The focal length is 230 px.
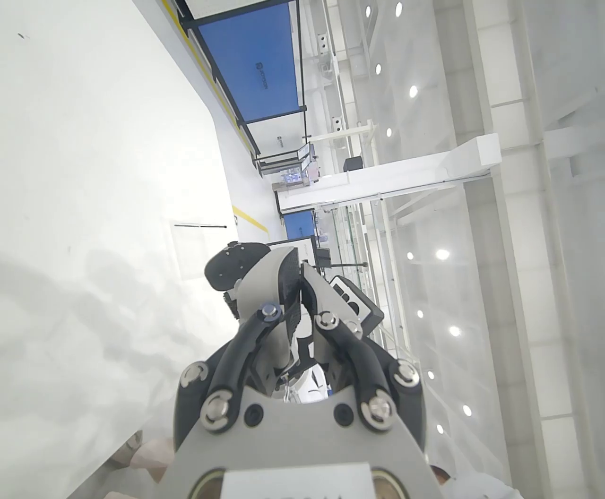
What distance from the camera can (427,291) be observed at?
4047 millimetres

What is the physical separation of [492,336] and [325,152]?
4.665 meters

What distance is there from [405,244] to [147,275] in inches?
191.97

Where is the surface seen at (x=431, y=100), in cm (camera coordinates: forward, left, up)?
(327.7, -204.1, 254.0)

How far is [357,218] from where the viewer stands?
17.092 feet

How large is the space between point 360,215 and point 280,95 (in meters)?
3.272

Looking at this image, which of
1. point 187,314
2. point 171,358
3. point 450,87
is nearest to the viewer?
point 171,358

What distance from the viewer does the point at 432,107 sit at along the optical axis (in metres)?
3.278

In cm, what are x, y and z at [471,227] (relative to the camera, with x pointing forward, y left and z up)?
(308.1, -249.6, 52.8)

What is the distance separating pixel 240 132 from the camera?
2774 millimetres

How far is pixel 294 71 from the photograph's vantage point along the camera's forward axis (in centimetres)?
213.7

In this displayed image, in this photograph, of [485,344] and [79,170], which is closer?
[79,170]

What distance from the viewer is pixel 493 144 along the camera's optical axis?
2.418 m

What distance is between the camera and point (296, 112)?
2691 millimetres

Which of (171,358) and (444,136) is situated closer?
(171,358)

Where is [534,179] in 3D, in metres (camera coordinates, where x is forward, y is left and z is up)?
(2.329, -2.634, 0.949)

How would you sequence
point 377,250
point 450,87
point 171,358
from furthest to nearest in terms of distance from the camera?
point 377,250, point 450,87, point 171,358

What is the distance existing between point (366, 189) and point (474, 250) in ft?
5.939

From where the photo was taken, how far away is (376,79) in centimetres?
451.2

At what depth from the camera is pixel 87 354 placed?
17.4cm

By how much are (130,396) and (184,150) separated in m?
0.387

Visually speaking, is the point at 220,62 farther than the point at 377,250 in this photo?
No

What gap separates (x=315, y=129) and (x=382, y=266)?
3.611m
